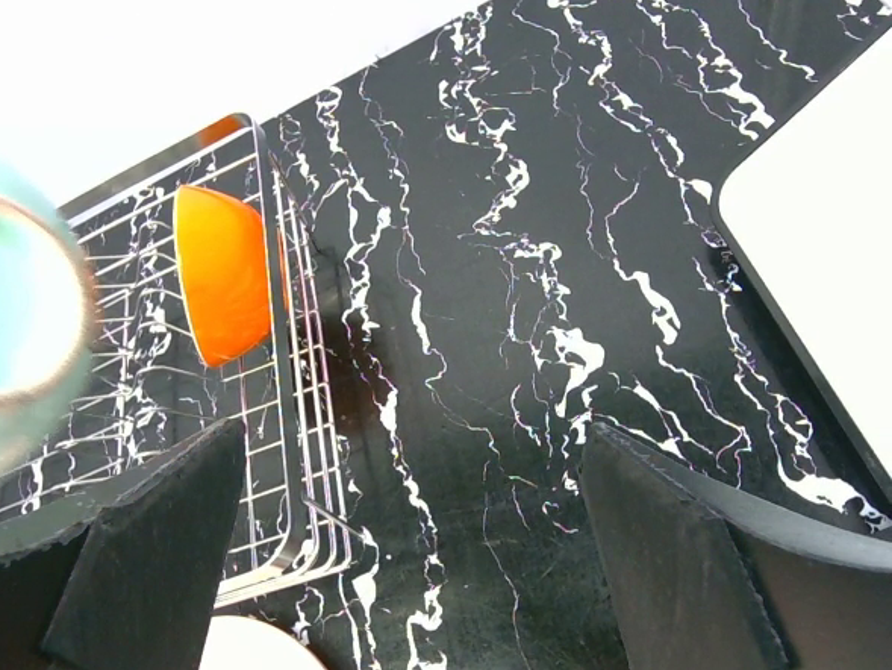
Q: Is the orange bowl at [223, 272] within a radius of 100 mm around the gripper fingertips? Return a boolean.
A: False
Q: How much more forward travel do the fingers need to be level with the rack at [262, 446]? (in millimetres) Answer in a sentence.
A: Only counting the approach direction, the rack at [262, 446] is forward of the fingertip plane by 142 mm.
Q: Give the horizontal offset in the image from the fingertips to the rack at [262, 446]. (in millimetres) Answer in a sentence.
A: Centering the tool tip on the rack at [262, 446] calls for a sideways translation of 103 mm left.
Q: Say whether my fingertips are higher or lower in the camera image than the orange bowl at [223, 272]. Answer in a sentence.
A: In the camera image, the fingertips appear lower than the orange bowl at [223, 272].
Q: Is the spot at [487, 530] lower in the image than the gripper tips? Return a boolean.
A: True.
